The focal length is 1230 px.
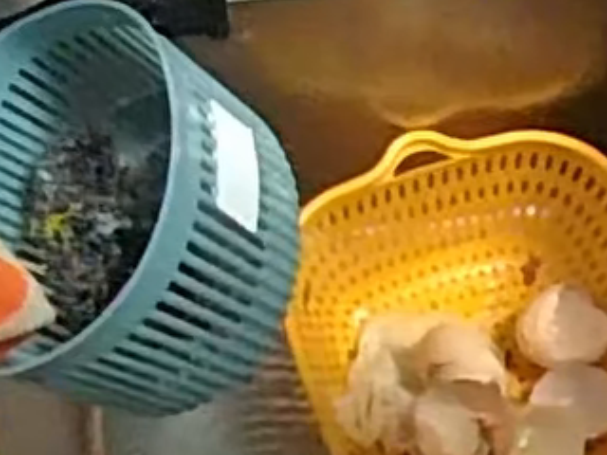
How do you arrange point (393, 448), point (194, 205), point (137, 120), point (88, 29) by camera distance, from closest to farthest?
1. point (194, 205)
2. point (88, 29)
3. point (137, 120)
4. point (393, 448)

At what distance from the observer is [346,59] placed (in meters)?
0.663

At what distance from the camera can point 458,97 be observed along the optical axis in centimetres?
68.2

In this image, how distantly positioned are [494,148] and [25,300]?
0.308m

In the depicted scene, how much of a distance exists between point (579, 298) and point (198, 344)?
0.273 m

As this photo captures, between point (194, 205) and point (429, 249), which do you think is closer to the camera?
point (194, 205)

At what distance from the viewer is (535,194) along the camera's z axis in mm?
692

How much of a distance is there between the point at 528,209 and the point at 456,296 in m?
0.065

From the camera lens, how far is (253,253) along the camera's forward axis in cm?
48.6

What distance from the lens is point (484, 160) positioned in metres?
0.667

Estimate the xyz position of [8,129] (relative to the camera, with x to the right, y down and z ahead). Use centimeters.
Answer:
(-12.7, -4.2, 52.7)

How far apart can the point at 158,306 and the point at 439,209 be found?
0.278 m

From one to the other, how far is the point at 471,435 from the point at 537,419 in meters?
0.037

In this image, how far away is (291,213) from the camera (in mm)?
517

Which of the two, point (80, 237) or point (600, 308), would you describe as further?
point (600, 308)

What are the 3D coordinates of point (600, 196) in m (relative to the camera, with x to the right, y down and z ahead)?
(0.160, -0.017, 0.668)

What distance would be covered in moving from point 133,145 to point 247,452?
0.189 meters

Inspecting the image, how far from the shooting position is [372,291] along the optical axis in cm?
70.6

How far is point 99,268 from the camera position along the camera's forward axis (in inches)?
18.96

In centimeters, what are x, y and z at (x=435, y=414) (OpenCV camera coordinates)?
(7.0, 9.9, 65.6)

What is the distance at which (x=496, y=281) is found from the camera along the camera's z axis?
71.6 cm

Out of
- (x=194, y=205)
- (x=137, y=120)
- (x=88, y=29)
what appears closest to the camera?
(x=194, y=205)

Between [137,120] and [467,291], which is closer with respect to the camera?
[137,120]
